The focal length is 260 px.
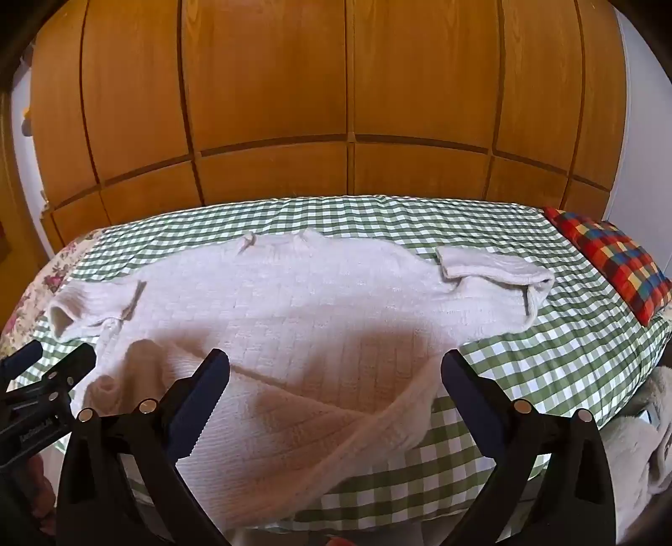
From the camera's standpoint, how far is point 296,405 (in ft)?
0.612

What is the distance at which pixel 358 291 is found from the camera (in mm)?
310

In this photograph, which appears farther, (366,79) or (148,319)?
(366,79)

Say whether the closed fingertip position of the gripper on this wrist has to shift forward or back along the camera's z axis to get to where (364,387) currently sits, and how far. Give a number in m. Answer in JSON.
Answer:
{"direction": "forward", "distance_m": 0.083}

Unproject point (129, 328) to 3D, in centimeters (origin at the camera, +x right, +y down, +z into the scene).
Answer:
(-27.8, 6.5, 26.2)

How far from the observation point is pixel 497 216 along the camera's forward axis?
1.665 feet

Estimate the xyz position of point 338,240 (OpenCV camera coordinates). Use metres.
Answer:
(0.003, -0.061, 0.394)

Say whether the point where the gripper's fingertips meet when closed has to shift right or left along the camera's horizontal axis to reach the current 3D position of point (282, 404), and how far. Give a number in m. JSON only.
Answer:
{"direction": "left", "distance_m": 0.044}

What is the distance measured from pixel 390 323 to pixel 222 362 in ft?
0.656

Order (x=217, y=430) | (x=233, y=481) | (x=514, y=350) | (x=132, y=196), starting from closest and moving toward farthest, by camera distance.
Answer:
(x=233, y=481)
(x=217, y=430)
(x=514, y=350)
(x=132, y=196)

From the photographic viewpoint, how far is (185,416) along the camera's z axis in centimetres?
6.7

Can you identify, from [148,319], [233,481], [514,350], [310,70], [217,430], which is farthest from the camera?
[310,70]

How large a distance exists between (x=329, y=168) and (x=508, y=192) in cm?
53.1

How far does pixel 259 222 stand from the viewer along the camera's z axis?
458 millimetres

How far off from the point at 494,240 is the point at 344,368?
39.0cm

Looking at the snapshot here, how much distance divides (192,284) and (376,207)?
14.18 inches

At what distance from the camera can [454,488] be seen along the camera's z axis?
136 mm

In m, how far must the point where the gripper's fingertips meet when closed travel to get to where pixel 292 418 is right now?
0.092

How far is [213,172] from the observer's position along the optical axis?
0.532 metres

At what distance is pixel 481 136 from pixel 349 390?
65.7 cm

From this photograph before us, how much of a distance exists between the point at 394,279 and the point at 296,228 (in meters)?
0.200

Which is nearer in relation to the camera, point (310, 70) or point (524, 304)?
point (524, 304)

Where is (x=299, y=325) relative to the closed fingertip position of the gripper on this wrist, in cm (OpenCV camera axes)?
(-4.1, 1.1, 14.2)

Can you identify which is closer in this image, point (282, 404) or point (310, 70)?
point (282, 404)

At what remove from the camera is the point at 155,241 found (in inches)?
16.93

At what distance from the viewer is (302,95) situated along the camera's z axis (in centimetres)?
44.3

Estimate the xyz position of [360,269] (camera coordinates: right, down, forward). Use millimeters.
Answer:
(31, -15, 342)
